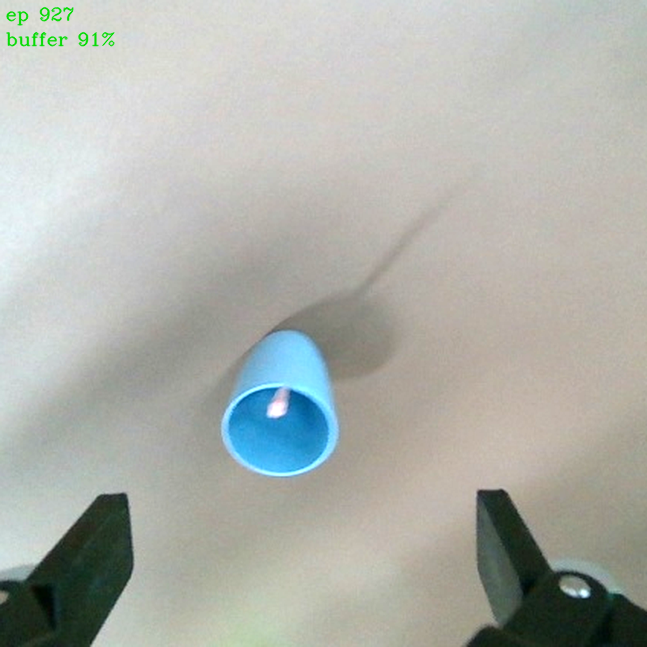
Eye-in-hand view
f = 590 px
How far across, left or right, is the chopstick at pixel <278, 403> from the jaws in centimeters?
left 3.9
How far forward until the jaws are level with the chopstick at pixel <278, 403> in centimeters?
30.3
